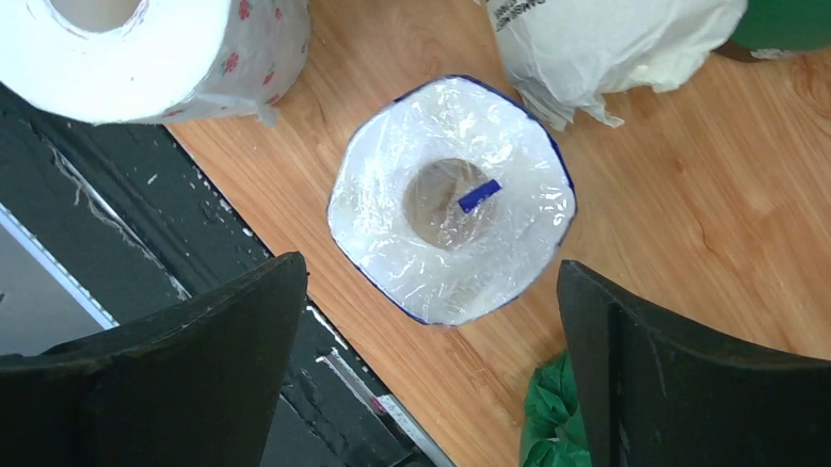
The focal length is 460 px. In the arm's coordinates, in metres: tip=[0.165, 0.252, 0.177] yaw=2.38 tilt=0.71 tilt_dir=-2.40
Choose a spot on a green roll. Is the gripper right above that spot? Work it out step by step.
Green roll: at (824, 0)
Spot straight below the gripper: (429, 230)
Offset right in the picture ≈ 0.179 m
Offset up in the picture ≈ 0.099 m
Picture right, in the arm's axes = (cos(yaw), sin(yaw)) = (cos(2.38), sin(2.38)) = (-0.724, 0.690)
Picture up, in the arm's axes = (-sin(yaw), cos(yaw)) = (-0.690, -0.724)
Move = offset right × picture right + offset up × picture up = 0.179 × (-0.724, 0.690) + 0.099 × (-0.690, -0.724) = (-0.198, 0.052) m
New position = tip + move = (0.165, 0.252) + (-0.198, 0.052) = (-0.033, 0.304) m
Distance to move = √((-0.198)² + 0.052²) = 0.205 m
Lined up (within 0.02 m)? 0.205 ≥ 0.02, so no
